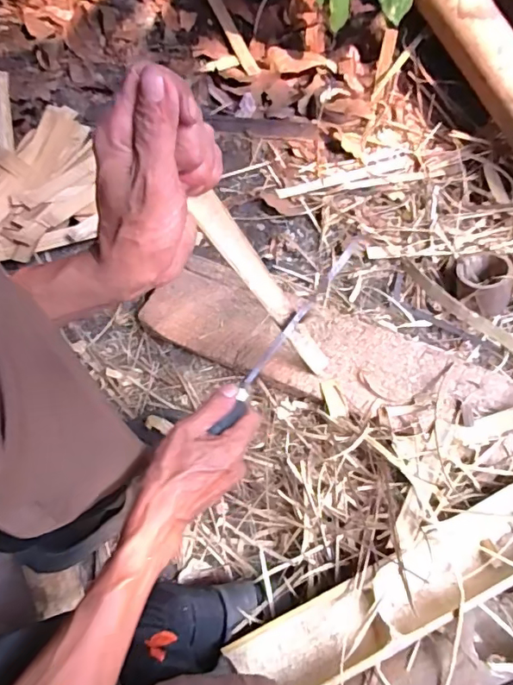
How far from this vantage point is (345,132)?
842 mm

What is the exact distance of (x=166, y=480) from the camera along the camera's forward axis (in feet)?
1.352

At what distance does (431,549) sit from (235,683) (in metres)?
0.242

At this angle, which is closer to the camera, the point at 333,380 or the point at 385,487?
the point at 385,487

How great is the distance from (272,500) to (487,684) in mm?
295

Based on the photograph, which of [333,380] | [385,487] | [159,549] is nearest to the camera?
[159,549]

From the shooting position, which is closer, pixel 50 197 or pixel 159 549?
pixel 159 549

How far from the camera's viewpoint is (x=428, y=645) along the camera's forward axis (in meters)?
0.484

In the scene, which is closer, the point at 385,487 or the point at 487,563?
the point at 487,563

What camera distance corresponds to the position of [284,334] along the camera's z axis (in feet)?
1.605

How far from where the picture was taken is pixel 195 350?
0.687 m

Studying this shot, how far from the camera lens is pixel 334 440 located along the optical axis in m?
0.591

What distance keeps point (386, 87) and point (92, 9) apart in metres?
0.597

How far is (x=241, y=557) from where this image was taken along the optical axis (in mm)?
602

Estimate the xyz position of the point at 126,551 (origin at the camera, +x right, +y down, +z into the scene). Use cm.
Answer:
(-9.8, 16.4, 38.0)

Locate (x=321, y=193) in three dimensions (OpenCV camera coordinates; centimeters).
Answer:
(10.4, -22.3, 78.9)

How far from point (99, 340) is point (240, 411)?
1.041 ft

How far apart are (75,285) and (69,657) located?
25.0 centimetres

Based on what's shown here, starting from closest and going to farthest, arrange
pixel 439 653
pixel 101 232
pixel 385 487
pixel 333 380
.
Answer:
pixel 101 232
pixel 439 653
pixel 385 487
pixel 333 380

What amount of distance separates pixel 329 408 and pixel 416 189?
39.2 cm

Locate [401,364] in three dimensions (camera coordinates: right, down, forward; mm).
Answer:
(187, 34, 625)

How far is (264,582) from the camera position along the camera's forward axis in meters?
0.563

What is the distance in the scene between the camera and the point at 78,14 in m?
0.994
